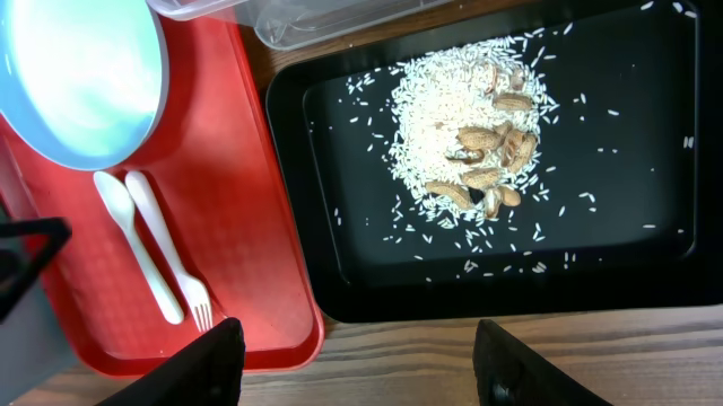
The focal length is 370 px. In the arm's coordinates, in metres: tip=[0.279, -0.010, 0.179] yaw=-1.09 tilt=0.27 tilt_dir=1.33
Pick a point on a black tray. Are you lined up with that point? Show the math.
Black tray: pixel (636, 55)
Spot straight below the gripper: (411, 188)
Error right in the picture ≈ 0.131 m
Error up in the picture ≈ 0.089 m
Picture right, in the arm's axes = (cos(yaw), sin(yaw)) = (cos(-1.09), sin(-1.09)) = (0.462, -0.887)
Picture up, in the arm's axes = (-sin(yaw), cos(yaw)) = (0.887, 0.462)
Move = error right × picture right + error up × picture up = 0.131 × (0.462, -0.887) + 0.089 × (0.887, 0.462) = (0.139, -0.075) m
Target = tip + move = (0.279, -0.010) + (0.139, -0.075) = (0.418, -0.085) m
Distance to move = √(0.139² + (-0.075)²) = 0.158 m
Lined up (within 0.02 m)? 0.158 ≥ 0.02, so no
